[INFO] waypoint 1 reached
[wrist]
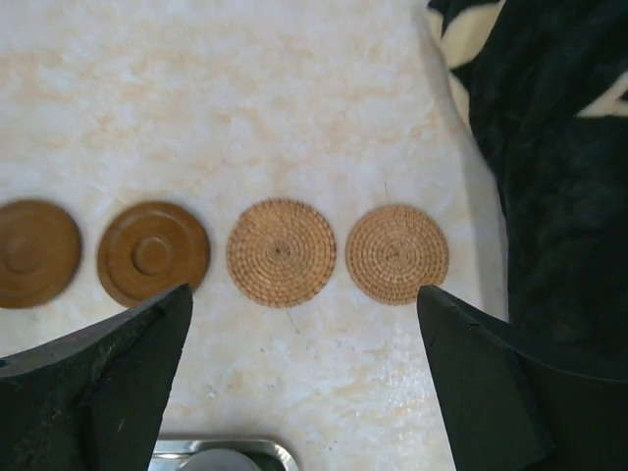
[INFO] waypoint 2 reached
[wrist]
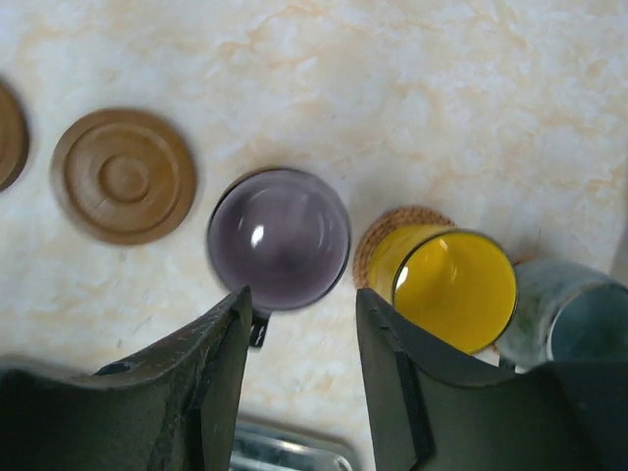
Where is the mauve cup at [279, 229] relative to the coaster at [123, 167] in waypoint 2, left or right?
right

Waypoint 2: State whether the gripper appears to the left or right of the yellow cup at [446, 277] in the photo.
left

